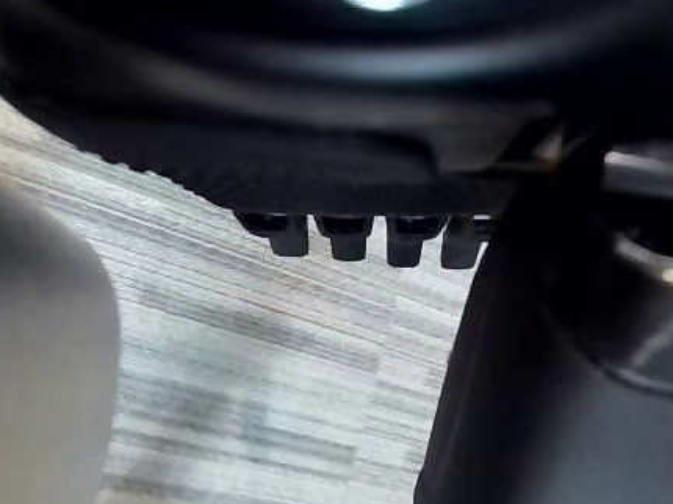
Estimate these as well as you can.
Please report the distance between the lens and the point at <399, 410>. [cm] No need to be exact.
The point at <399, 410> is at a depth of 59 cm.

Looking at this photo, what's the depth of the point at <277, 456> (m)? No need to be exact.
From the lens, the point at <277, 456> is about 0.54 m away.

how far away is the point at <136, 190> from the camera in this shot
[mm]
Seen from the camera, the point at <136, 190> lies at a depth of 546 mm.

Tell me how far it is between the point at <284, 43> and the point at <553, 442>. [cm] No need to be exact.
The distance of the point at <284, 43> from the point at <553, 442> is about 4 cm.

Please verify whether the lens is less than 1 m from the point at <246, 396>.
yep

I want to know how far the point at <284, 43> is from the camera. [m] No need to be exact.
The camera is separated from the point at <284, 43> by 0.05 m.

